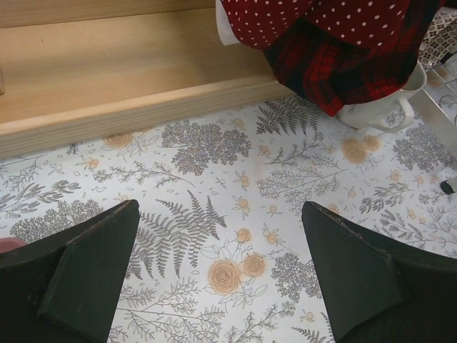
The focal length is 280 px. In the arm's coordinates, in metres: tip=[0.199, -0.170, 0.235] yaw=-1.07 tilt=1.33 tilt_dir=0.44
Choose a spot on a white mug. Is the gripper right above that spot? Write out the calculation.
White mug: pixel (359, 116)
Going straight down, the gripper lands at: (183, 263)
Offset right in the picture ≈ 0.255 m
Offset up in the picture ≈ 0.223 m
Picture right, in the arm's axes = (cos(yaw), sin(yaw)) = (cos(-1.07), sin(-1.07)) = (0.480, -0.877)
Picture up, in the arm's axes = (-sin(yaw), cos(yaw)) = (0.877, 0.480)
Move = offset right × picture right + offset up × picture up = 0.255 × (0.480, -0.877) + 0.223 × (0.877, 0.480) = (0.318, -0.117) m
Goal = tip + move = (0.199, -0.170) + (0.318, -0.117) = (0.517, -0.287) m
Distance to move = √(0.318² + (-0.117)²) = 0.339 m
Lined up (within 0.02 m)? 0.339 ≥ 0.02, so no
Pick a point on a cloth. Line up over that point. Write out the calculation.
Cloth: pixel (335, 73)
Going straight down, the gripper lands at: (183, 263)
Offset right in the picture ≈ 0.149 m
Offset up in the picture ≈ 0.195 m
Picture right, in the arm's axes = (cos(yaw), sin(yaw)) = (cos(-1.07), sin(-1.07)) = (0.480, -0.877)
Picture up, in the arm's axes = (-sin(yaw), cos(yaw)) = (0.877, 0.480)
Move = offset right × picture right + offset up × picture up = 0.149 × (0.480, -0.877) + 0.195 × (0.877, 0.480) = (0.243, -0.037) m
Goal = tip + move = (0.199, -0.170) + (0.243, -0.037) = (0.442, -0.207) m
Distance to move = √(0.243² + (-0.037)²) = 0.246 m
Already lined up (within 0.02 m)? 0.246 ≥ 0.02, so no
